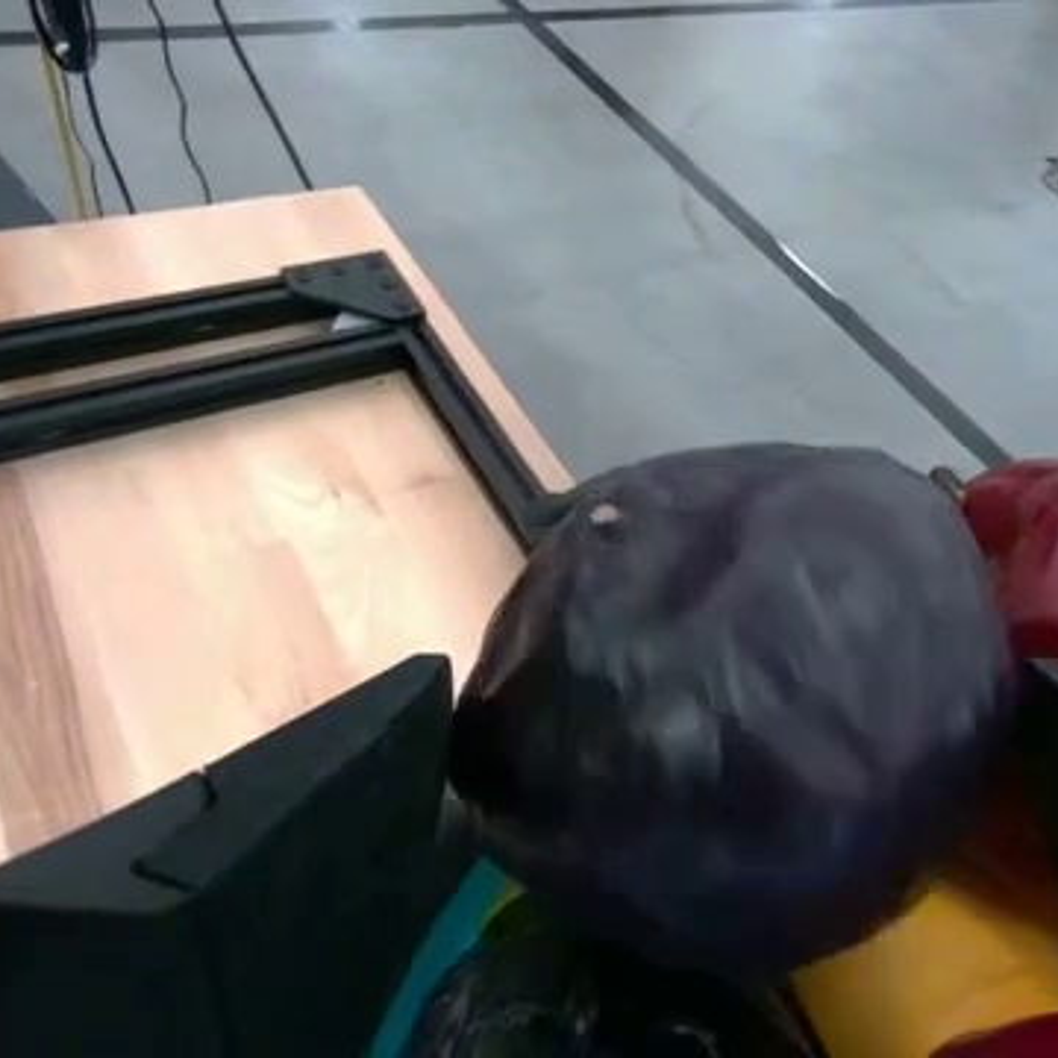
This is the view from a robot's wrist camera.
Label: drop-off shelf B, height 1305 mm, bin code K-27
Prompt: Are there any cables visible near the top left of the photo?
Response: Yes, several thin cables hang near the top left.

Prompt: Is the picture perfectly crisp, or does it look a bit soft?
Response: A bit soft and blurry

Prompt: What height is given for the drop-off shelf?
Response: 1305 mm

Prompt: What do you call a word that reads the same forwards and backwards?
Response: It is called a palindrome, and "level" is one example.

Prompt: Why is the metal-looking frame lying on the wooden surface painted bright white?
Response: The frame on the wooden surface is actually black, not white.

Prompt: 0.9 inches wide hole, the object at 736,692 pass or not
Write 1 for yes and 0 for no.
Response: 0

